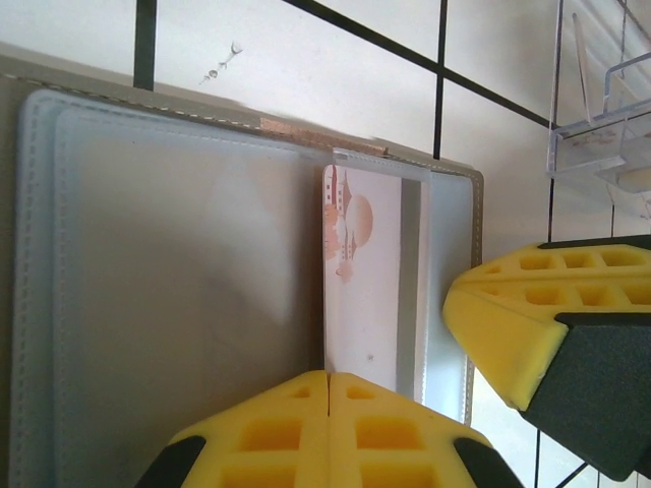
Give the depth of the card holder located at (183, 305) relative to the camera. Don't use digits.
Nine centimetres
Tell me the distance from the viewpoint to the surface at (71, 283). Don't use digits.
Seven centimetres
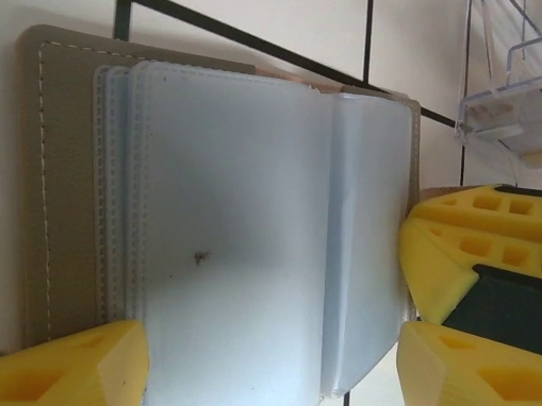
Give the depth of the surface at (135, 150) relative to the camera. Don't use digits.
Nine centimetres
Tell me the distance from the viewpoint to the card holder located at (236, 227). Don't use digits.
Eleven centimetres
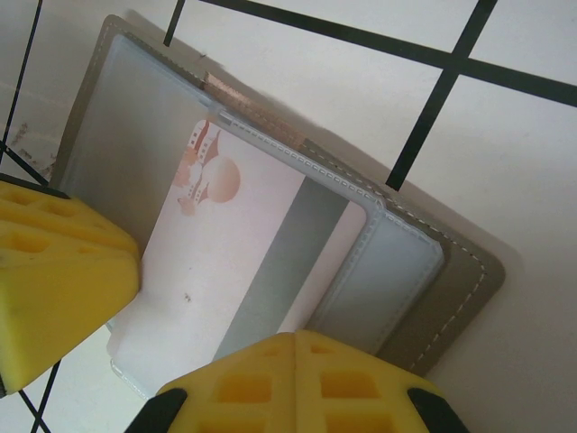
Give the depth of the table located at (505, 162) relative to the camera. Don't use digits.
Eight centimetres
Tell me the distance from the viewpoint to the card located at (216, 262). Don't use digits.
Ten centimetres
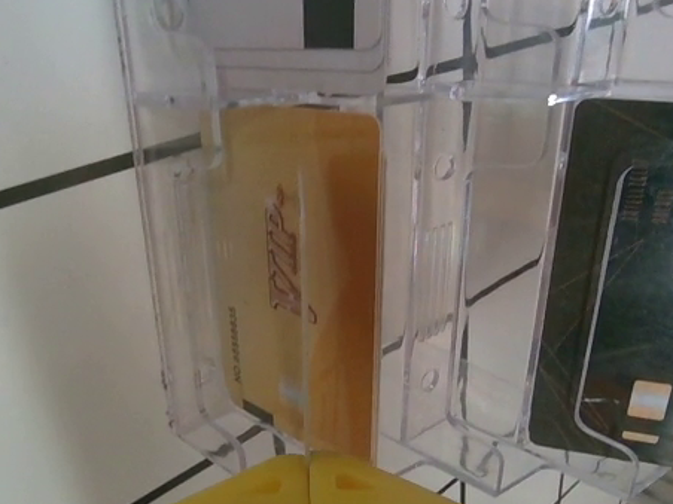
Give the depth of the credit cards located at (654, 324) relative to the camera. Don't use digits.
Fourteen centimetres
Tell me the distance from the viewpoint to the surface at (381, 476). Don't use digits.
Eight centimetres
